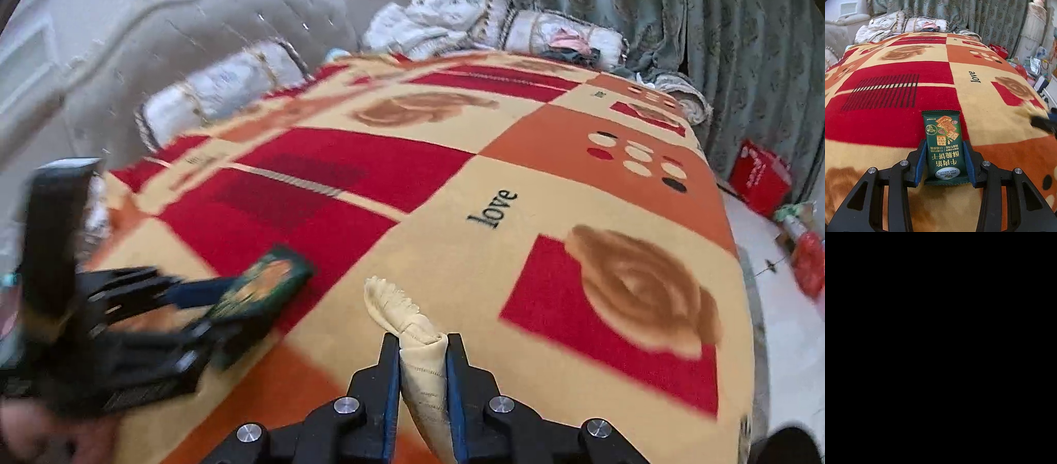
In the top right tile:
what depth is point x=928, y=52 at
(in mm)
about 359 mm
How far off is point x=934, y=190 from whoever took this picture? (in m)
about 0.096 m
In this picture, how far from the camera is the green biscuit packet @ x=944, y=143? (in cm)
about 11.7 cm
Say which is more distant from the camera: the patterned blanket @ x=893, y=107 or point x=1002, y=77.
point x=1002, y=77
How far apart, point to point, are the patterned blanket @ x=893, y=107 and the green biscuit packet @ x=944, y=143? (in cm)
about 10.4 cm
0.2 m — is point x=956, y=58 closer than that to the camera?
no
